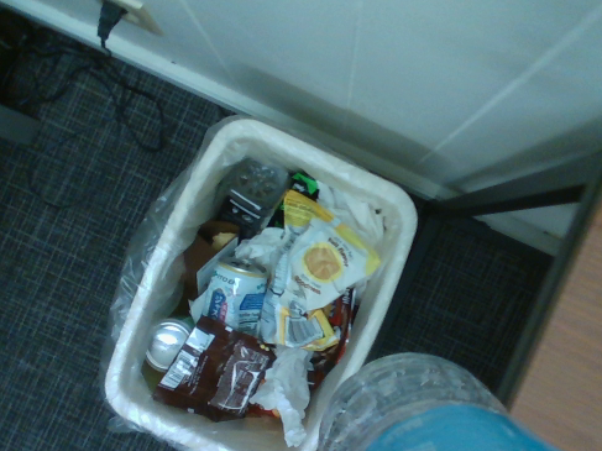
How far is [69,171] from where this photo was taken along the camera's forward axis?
3.602ft

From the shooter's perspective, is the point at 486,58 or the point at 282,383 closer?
the point at 486,58

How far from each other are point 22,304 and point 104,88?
0.337 meters

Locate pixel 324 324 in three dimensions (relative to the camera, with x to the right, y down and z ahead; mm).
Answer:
(24, 102, 766)

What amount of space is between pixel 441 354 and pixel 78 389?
21.07 inches

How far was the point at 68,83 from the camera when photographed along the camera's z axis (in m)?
1.068

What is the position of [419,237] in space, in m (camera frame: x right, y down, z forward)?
(0.166, 0.017, 1.044)

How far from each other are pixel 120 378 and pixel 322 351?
0.206 meters

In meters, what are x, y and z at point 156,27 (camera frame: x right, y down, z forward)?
(-0.148, -0.202, 0.776)

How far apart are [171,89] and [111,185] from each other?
0.540 feet

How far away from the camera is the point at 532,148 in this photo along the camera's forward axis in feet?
1.864

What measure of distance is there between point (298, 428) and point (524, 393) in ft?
1.350

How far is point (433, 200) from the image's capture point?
1031mm

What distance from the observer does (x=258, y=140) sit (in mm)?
719

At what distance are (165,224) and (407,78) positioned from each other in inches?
11.87

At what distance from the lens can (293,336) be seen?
2.502ft

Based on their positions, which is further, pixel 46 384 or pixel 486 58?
pixel 46 384

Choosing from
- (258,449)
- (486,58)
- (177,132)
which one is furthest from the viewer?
(177,132)

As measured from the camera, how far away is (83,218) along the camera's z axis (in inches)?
43.32

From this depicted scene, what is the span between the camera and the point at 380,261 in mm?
756

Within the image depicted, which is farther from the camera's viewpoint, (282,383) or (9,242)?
(9,242)

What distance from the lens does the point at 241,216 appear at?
0.800 m

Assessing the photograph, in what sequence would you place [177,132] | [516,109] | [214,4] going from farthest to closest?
[177,132], [214,4], [516,109]
